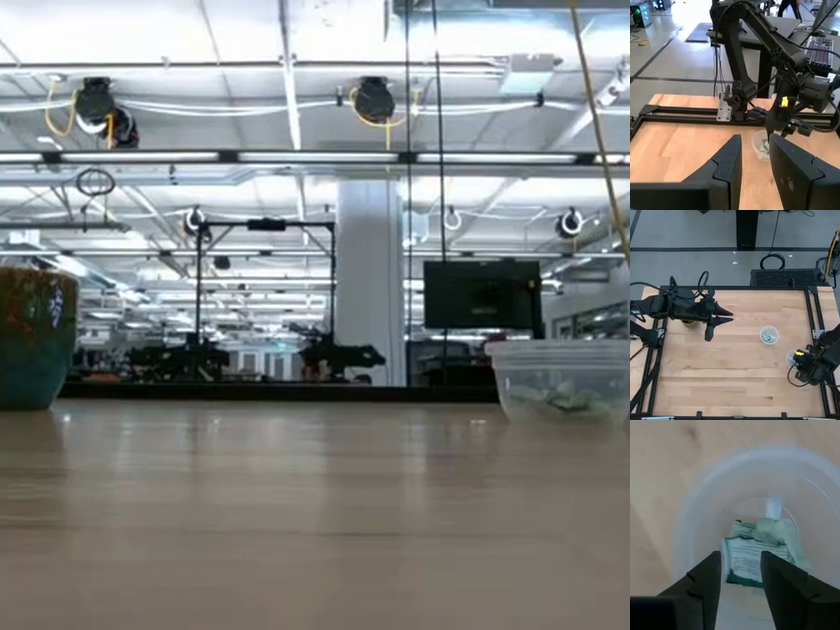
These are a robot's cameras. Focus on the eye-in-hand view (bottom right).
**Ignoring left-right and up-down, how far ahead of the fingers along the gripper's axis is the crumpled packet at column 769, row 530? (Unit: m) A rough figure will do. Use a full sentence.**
Ignoring sideways offset, the crumpled packet at column 769, row 530 is ahead of the fingertips along the approach axis by 0.03 meters.

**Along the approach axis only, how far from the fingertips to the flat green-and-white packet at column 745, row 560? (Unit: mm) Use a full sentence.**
Ignoring sideways offset, the flat green-and-white packet at column 745, row 560 is ahead of the fingertips along the approach axis by 15 millimeters.

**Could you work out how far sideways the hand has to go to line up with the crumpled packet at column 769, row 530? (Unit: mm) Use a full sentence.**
The left-right offset of the crumpled packet at column 769, row 530 with respect to the end effector is 23 millimeters to the right.

